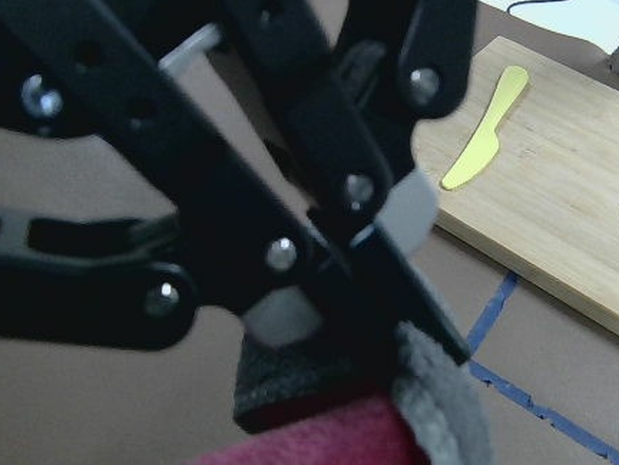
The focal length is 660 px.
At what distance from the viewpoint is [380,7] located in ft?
0.39

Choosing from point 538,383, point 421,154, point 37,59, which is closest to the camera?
point 37,59

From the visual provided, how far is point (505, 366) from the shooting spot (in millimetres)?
408

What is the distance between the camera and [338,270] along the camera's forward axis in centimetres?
12.5

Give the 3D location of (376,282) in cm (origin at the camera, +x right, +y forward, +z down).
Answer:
(1.3, 12.9, 1.0)

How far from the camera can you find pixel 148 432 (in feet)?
1.20

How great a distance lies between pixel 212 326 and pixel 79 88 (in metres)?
0.34

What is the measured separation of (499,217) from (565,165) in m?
0.09

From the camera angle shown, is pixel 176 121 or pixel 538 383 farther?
pixel 538 383

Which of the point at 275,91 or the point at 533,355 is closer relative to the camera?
the point at 275,91

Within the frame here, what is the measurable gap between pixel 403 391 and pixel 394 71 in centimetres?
6.0

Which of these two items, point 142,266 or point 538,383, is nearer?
point 142,266

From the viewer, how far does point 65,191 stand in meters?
0.48

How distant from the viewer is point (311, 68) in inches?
4.04

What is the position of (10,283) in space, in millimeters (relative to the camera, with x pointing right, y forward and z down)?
(-44, 100, 8)

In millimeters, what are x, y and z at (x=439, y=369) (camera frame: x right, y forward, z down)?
(26, 131, 27)

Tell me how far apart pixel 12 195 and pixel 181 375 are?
19.1 cm

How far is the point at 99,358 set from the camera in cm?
39.4

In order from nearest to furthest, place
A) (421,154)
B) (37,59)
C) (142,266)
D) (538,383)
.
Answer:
(37,59)
(142,266)
(538,383)
(421,154)

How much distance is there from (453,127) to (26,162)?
327mm

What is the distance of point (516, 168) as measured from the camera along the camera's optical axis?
0.51m

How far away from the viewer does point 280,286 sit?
119 mm

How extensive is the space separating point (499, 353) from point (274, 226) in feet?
1.11
